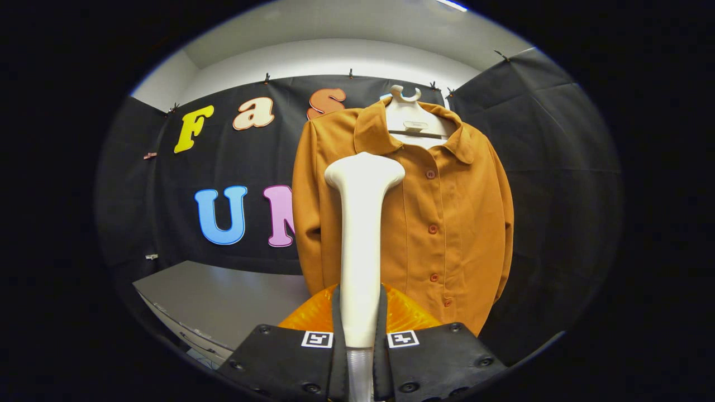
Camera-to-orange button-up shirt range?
Roughly 28.1 centimeters
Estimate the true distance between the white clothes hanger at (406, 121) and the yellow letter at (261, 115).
Roughly 81.7 centimeters
